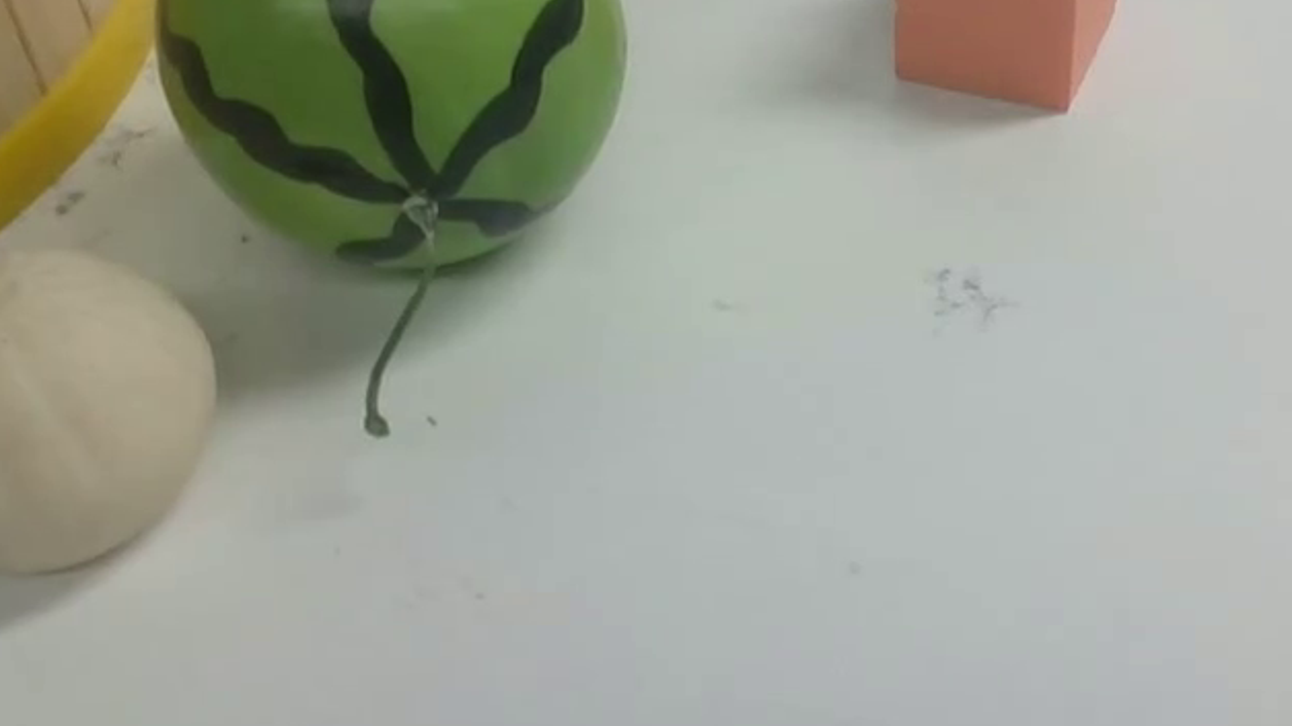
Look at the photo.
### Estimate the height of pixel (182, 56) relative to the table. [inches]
Its height is 2 inches.

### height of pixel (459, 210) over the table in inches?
Its height is 1 inch.

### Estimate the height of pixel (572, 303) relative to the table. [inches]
It's 0 inches up.

